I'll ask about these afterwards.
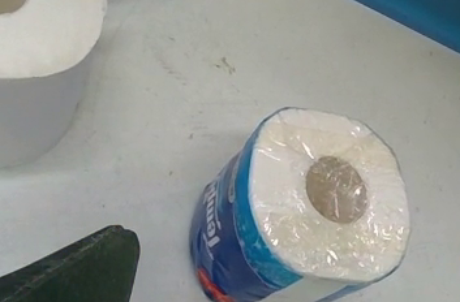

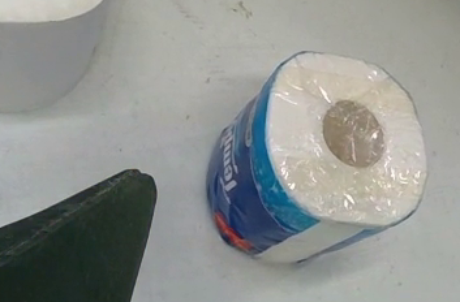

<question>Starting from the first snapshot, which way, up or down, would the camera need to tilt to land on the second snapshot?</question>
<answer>down</answer>
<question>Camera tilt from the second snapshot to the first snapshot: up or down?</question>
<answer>up</answer>
